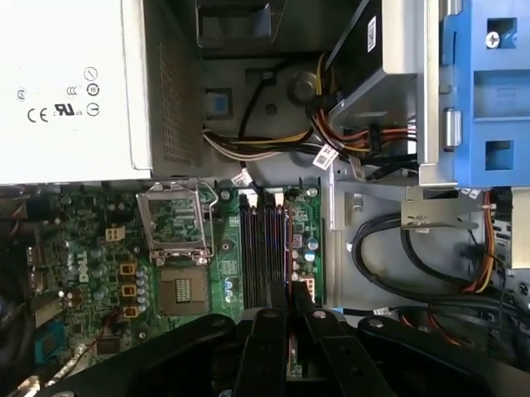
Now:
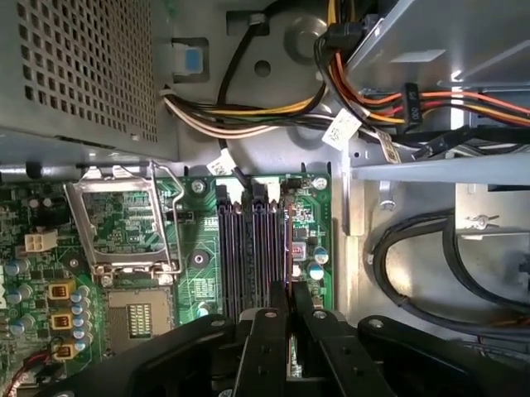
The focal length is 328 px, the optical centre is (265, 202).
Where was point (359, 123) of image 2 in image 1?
[337, 153]
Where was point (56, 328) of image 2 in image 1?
[125, 295]
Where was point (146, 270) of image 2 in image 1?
[188, 254]
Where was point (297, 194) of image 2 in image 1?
[296, 200]
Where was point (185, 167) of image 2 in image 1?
[215, 181]
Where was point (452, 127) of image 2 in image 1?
[408, 152]
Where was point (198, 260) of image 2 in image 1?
[225, 248]
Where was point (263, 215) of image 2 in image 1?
[272, 215]
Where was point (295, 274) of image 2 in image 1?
[294, 257]
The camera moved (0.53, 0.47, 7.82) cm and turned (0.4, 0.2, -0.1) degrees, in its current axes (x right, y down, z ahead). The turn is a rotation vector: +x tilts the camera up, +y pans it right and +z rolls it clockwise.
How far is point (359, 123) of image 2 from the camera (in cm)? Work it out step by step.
Match in image 1: (337, 153)
Lens distortion: small
Without the rotation = (337, 153) rotated by (-0.4, -0.2, 0.1) degrees = (336, 155)
Shift in y = 155 - 123 = 32 px
Pixels from centre = 155 - 202 = -47 px
Depth = (focal length * move down - pixels from centre * move ahead) / shift = (328 * 0.47 - (-47) * 7.82) / 32 = (154.16 - (-367.54)) / 32 = 521.7 / 32 = 16.3 cm
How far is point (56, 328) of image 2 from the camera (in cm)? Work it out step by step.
Match in image 1: (125, 295)
Lens distortion: small
Without the rotation = (125, 295) rotated by (-0.4, -0.2, 0.1) degrees = (123, 297)
Shift in x = 123 - 56 = 67 px
Pixels from centre = 123 - 265 = -142 px
Depth = (focal length * move right - pixels from centre * move ahead) / shift = (328 * 0.53 - (-142) * 7.82) / 67 = (173.84 - (-1110.44)) / 67 = 1284.28 / 67 = 19.2 cm
